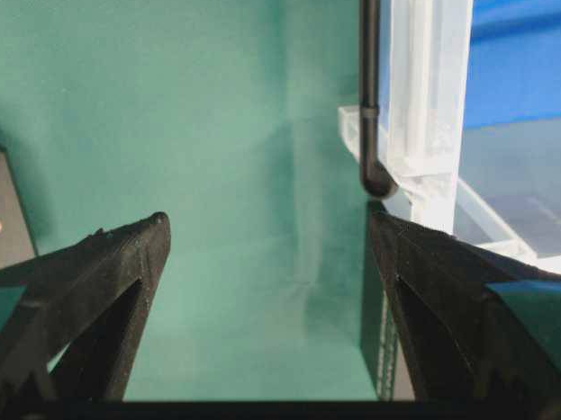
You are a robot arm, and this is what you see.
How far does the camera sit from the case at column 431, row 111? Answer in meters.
0.218 meters
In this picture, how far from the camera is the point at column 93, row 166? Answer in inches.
14.3 inches
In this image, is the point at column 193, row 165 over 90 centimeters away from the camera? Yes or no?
no
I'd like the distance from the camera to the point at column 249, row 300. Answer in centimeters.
43.3 centimeters
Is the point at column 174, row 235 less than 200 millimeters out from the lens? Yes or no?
no
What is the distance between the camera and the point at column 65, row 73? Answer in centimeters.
33.5 centimeters
